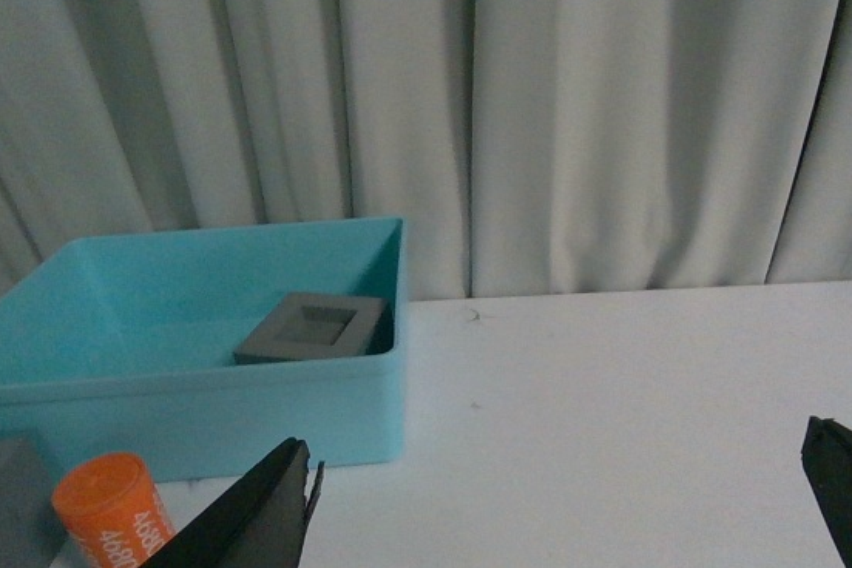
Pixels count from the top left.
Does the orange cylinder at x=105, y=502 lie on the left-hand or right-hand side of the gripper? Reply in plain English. With the gripper as reference, the orange cylinder at x=105, y=502 sits to the left.
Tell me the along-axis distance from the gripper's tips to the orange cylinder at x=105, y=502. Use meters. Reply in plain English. The approach-axis offset between the TCP and the orange cylinder at x=105, y=502 is 0.152 meters.
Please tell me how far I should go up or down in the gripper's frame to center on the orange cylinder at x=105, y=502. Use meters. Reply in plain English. In gripper coordinates, the vertical correction needed to align with the orange cylinder at x=105, y=502 is 0.184 meters down.
